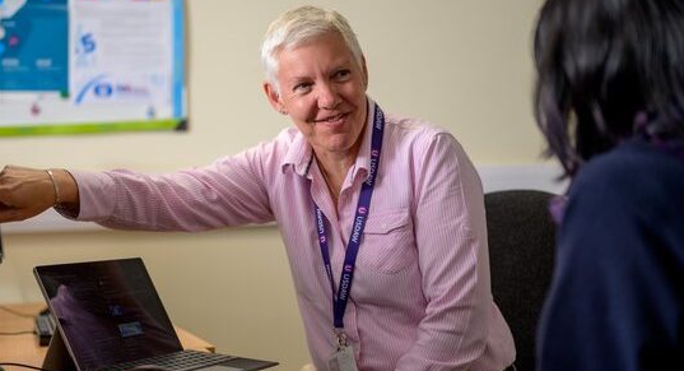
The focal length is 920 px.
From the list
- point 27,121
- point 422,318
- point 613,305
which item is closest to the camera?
point 613,305

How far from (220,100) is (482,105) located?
82 centimetres

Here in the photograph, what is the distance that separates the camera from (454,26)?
286 centimetres

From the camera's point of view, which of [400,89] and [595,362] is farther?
[400,89]

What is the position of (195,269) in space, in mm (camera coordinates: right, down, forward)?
(-427, 245, 2671)

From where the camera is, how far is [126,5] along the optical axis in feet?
8.58

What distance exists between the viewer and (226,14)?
2.68m

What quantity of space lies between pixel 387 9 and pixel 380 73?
0.19m

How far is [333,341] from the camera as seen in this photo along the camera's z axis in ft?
6.28

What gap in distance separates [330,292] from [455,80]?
1165mm

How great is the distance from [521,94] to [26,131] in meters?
1.51

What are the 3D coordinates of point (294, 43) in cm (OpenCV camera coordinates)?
(-10, -30, 194)

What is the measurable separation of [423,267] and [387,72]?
110 centimetres

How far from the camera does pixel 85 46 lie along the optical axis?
8.50 feet

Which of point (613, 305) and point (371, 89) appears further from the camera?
point (371, 89)

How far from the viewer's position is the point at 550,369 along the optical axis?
0.97 metres

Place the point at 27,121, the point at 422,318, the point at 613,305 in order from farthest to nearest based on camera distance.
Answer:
the point at 27,121 > the point at 422,318 > the point at 613,305

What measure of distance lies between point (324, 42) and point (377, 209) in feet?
1.21

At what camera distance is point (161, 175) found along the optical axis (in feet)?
6.76

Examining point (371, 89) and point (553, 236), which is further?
point (371, 89)

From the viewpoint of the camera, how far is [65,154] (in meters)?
2.58

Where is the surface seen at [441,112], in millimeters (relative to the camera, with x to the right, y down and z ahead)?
(308, -225, 2857)

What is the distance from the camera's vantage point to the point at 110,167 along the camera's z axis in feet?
8.60
